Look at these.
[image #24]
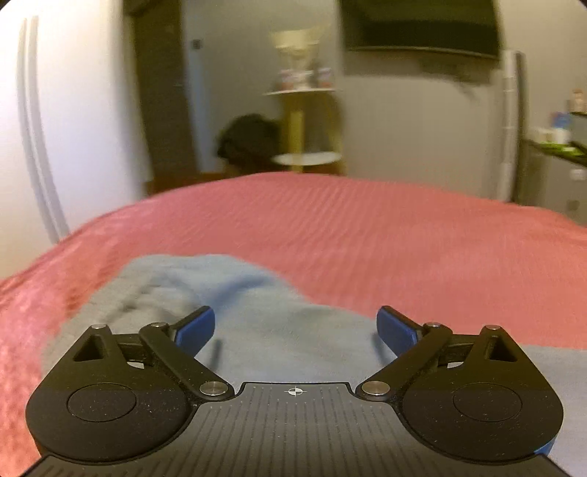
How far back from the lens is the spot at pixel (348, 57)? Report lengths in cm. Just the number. 156
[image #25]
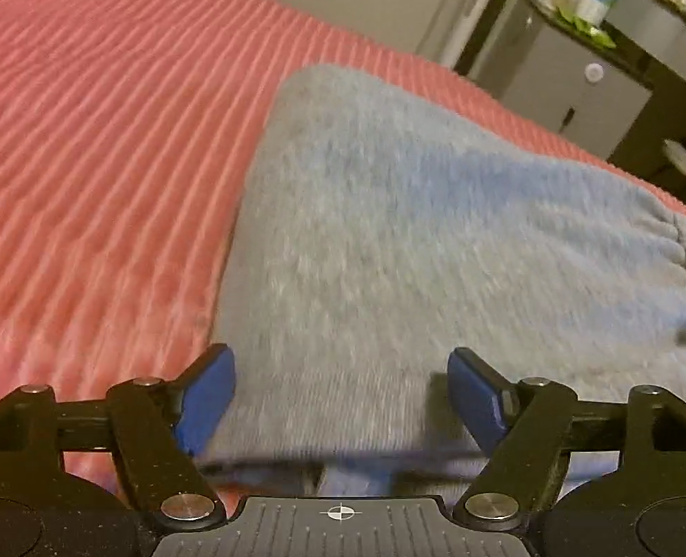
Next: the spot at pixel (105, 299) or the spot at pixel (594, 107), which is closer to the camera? spot at pixel (105, 299)
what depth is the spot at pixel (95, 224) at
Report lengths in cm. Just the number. 22
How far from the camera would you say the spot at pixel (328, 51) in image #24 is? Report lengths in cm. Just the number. 160
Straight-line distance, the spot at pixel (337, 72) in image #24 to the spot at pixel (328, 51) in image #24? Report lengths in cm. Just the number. 18
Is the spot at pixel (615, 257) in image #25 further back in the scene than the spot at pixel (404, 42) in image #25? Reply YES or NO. NO
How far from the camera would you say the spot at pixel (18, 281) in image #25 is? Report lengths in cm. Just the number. 19
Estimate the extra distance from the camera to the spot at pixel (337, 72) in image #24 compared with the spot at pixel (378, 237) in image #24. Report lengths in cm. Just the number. 135
